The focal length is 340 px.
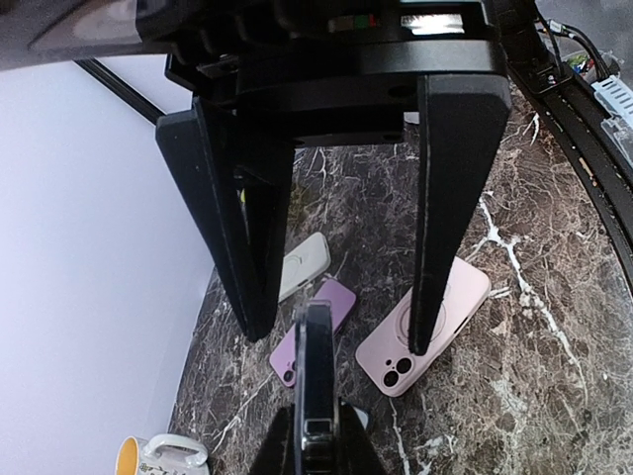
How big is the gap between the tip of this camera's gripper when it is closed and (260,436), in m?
0.360

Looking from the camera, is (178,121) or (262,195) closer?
(178,121)

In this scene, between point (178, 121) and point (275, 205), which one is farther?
point (275, 205)

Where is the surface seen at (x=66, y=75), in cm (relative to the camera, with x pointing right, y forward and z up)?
(-61.2, 63.9, 41.1)

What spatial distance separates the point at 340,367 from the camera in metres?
0.368

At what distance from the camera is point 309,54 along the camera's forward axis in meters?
0.078

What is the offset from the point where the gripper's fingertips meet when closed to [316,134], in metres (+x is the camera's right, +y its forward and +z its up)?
(0.000, 0.033, 0.094)

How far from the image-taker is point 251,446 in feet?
1.255

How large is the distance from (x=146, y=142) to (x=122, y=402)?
620 mm

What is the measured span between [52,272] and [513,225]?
730 millimetres

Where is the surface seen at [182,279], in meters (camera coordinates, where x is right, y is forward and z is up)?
(-0.288, 0.736, -0.094)

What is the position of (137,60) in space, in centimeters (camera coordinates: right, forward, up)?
(-43.1, 70.4, 44.8)

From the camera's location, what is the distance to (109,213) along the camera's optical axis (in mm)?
649

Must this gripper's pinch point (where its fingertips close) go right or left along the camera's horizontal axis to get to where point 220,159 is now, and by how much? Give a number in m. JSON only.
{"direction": "left", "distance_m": 0.027}

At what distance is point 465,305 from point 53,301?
25.77 inches

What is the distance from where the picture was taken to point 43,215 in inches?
20.81

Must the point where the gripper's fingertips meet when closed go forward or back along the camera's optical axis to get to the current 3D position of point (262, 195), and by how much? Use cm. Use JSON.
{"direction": "forward", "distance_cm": 3.6}

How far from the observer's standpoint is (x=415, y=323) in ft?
0.313

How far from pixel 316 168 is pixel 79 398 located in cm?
63.9

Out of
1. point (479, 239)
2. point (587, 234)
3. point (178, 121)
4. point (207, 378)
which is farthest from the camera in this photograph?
point (207, 378)

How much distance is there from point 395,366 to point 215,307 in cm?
44.6

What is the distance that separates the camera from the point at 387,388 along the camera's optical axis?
29.9 centimetres

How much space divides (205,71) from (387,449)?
323 mm

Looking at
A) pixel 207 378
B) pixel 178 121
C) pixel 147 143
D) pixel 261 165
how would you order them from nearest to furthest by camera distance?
pixel 178 121 < pixel 261 165 < pixel 207 378 < pixel 147 143

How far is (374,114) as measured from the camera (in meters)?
0.118

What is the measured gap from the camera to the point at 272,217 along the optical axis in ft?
0.416

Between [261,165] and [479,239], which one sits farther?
[479,239]
